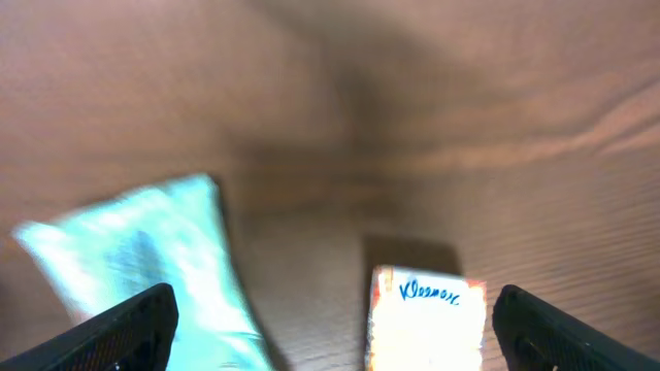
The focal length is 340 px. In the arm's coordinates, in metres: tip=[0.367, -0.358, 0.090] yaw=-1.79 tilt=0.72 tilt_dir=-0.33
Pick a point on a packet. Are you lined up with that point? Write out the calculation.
Packet: at (427, 312)
Spot straight below the gripper: (313, 290)
Offset right in the image ≈ 0.053 m
Offset up in the image ≈ -0.009 m
Image right, in the arm's axes = (cos(yaw), sin(yaw)) = (cos(-1.79), sin(-1.79)) = (-0.217, -0.976)
Image up, in the arm's axes = (-sin(yaw), cos(yaw)) = (0.976, -0.217)
Move = offset right * image right + offset up * image up = 0.053 * (-0.217, -0.976) + (-0.009) * (0.976, -0.217) = (-0.020, -0.050) m
Goal = tip + move = (0.367, -0.358) + (-0.020, -0.050) = (0.347, -0.408) m
Distance to move = sqrt((-0.020)^2 + (-0.050)^2) = 0.054 m
Lined up (within 0.02 m)? 0.054 >= 0.02, so no
